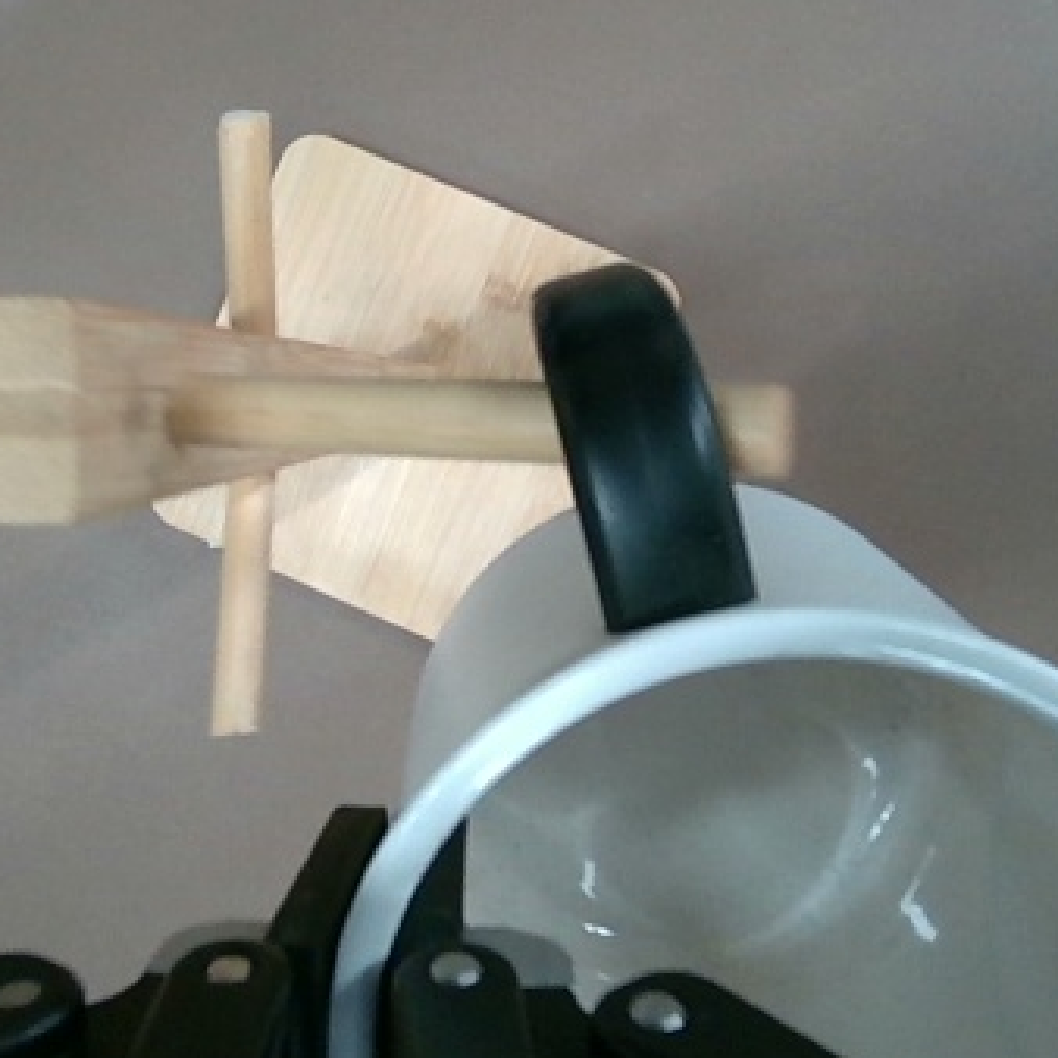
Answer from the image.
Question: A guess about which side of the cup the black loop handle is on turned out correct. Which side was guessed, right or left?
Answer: left

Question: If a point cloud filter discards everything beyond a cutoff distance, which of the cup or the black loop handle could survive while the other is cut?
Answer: the black loop handle

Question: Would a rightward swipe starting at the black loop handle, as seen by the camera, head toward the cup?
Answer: yes

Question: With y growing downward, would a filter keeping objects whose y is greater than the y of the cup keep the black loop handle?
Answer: no

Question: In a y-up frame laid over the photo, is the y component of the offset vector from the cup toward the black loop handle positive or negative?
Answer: positive

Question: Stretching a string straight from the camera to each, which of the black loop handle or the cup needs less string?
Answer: the black loop handle

